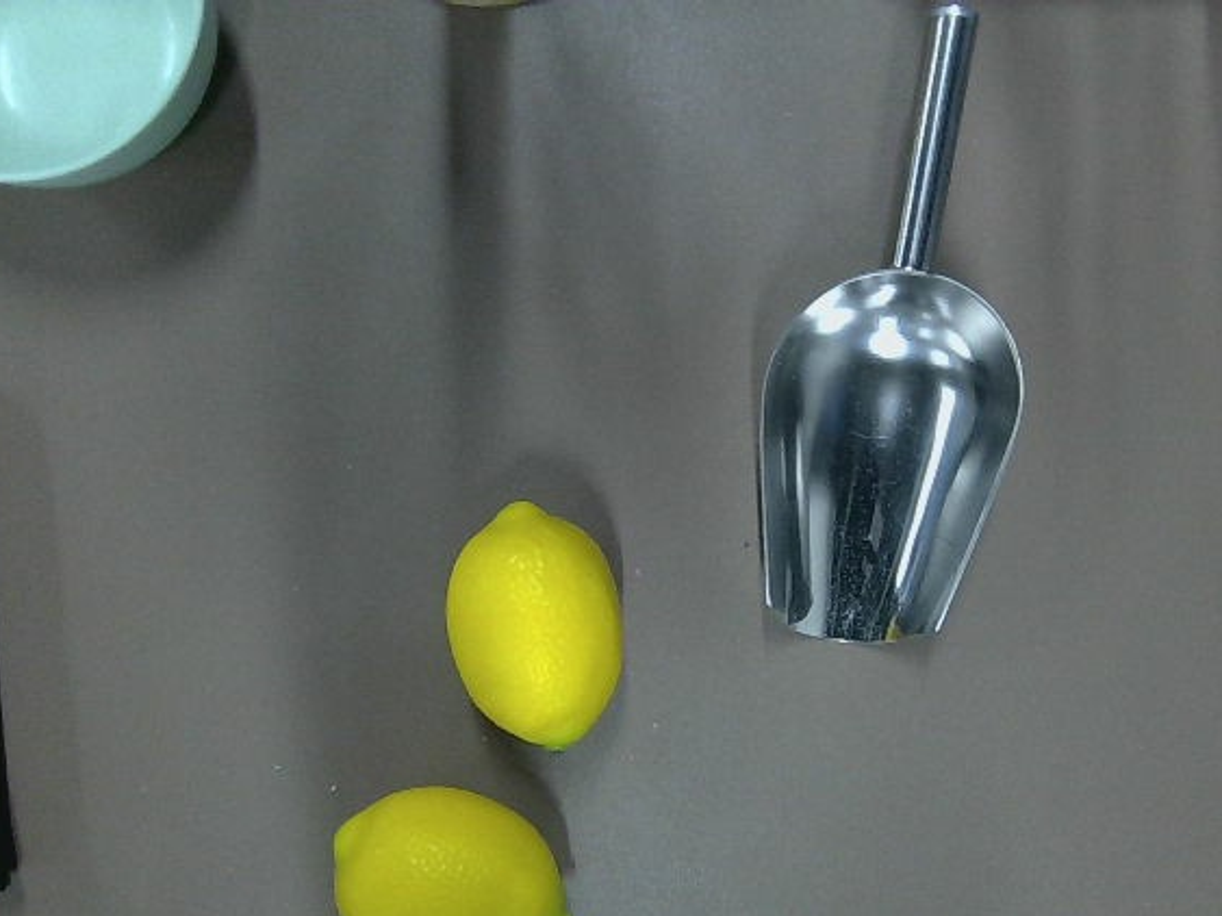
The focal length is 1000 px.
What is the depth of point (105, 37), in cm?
39.7
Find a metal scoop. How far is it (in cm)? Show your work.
Position in the image: (895, 378)
Edges: (821, 296), (1022, 371)
Size in the image = √((1022 - 821)² + (371 - 296)²) = 215 px
True size ≈ 8.0 cm
Depth = focal length · true size / size in the image = 1000 · 8.0 / 215 = 37.2 cm
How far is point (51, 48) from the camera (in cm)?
39.6
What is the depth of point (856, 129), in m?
0.411
